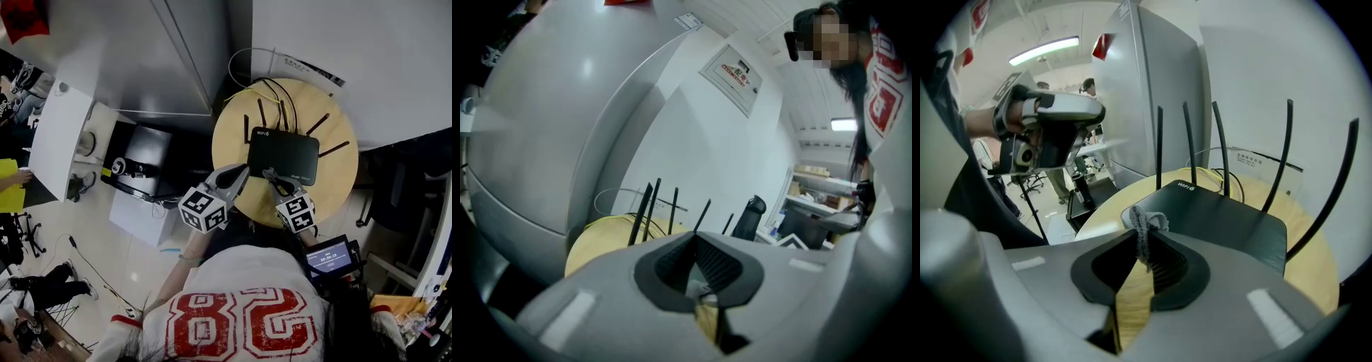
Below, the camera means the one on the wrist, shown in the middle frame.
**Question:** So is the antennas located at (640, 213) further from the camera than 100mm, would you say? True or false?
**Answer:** True

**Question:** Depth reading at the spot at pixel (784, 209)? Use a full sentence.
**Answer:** The spot at pixel (784, 209) lies at roughly 1295mm from the camera.

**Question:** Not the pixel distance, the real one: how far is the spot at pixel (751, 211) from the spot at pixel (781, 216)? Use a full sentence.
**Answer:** The estimated distance from the spot at pixel (781, 216) to the spot at pixel (751, 211) is 770mm.

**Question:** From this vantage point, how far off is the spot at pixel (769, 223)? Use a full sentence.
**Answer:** In this image, the depth of the spot at pixel (769, 223) is roughly 1329mm.

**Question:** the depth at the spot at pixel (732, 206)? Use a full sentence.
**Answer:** The camera sees the spot at pixel (732, 206) at a depth of 743mm.

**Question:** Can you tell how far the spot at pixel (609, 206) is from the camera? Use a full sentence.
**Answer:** The camera's distance to the spot at pixel (609, 206) comes out to 618mm.

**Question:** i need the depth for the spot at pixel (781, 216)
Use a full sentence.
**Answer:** The z-distance from the camera to the spot at pixel (781, 216) is 1195mm.

